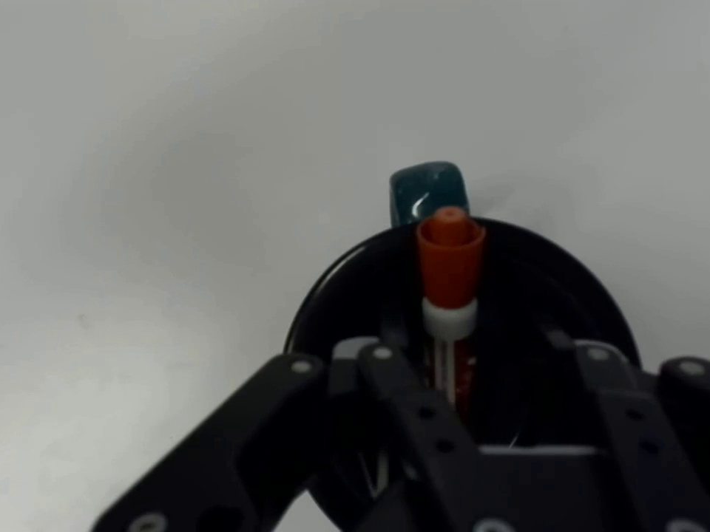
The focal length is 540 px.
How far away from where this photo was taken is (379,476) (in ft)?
0.363

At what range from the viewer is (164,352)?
259 mm

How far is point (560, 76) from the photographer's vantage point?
27.4cm

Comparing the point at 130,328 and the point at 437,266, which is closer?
the point at 437,266

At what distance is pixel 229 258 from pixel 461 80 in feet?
0.485

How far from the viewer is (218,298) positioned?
0.263m

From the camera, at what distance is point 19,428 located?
25.7cm

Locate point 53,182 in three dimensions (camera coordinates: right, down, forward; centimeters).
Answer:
(-15.6, -4.3, 28.1)

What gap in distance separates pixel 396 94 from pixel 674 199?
144 mm

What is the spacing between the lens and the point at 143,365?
0.849 feet

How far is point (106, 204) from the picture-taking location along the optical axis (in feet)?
0.908

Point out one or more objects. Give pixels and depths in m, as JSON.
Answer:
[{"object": "marker", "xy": [450, 276], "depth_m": 0.153}]

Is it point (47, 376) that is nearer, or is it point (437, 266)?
point (437, 266)

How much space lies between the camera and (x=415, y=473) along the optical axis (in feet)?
0.273

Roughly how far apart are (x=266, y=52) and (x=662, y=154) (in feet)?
0.676

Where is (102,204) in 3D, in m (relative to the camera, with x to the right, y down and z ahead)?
(-0.129, -0.031, 0.277)

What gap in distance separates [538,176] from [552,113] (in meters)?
0.034

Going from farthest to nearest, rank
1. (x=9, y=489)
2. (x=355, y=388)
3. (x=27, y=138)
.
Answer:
1. (x=27, y=138)
2. (x=9, y=489)
3. (x=355, y=388)
